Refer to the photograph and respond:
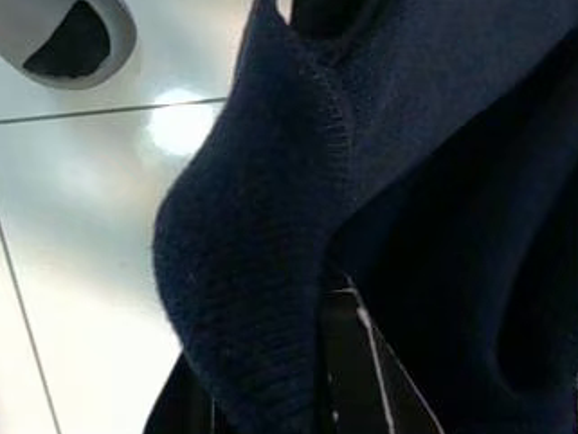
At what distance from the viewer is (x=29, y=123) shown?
71.1 cm

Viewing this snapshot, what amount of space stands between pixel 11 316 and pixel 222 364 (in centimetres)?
82.5

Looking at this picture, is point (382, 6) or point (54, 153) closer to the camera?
point (382, 6)

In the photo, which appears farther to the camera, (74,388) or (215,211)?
(74,388)

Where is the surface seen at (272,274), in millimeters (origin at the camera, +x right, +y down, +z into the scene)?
(-2, 6, 74)

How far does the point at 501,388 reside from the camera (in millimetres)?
121

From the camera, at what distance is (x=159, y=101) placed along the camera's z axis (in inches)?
26.39

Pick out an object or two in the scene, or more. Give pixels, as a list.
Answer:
- dark navy knitted garment [497,58]

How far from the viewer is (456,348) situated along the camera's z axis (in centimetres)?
12.0

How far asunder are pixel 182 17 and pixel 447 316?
0.554m

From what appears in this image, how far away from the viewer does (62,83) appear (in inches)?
25.53

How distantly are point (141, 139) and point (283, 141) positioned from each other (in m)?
0.635

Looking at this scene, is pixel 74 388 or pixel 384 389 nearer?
pixel 384 389

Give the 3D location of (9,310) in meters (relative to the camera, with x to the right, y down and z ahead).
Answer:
(-0.325, 0.109, 0.822)

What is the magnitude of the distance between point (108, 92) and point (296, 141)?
62.9cm

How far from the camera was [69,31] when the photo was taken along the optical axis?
60.3 centimetres

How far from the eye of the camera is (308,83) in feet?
0.270

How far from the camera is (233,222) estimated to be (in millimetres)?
74
